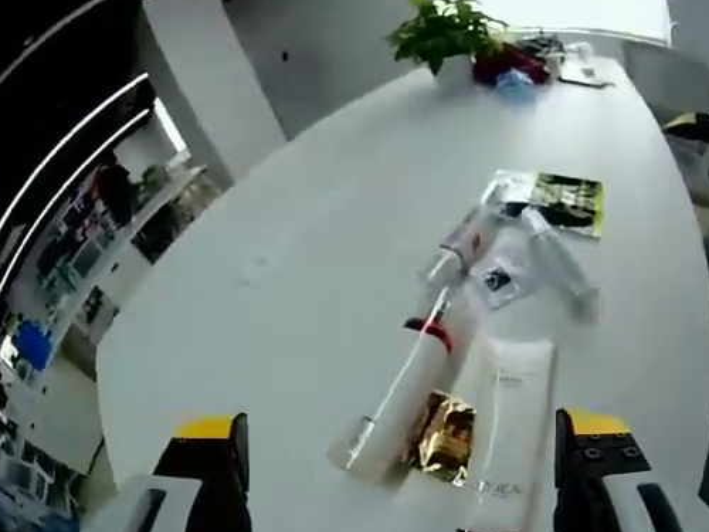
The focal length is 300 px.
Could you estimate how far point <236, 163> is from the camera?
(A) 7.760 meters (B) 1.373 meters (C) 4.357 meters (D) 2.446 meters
(D)
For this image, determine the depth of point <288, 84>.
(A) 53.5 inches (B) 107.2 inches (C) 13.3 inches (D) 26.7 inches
(B)
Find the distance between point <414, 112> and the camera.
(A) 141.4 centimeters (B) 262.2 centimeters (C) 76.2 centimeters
(C)
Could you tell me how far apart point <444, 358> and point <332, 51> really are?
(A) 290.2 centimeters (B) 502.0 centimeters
(A)
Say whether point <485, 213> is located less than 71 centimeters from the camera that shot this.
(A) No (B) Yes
(B)
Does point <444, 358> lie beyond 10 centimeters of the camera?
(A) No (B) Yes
(B)
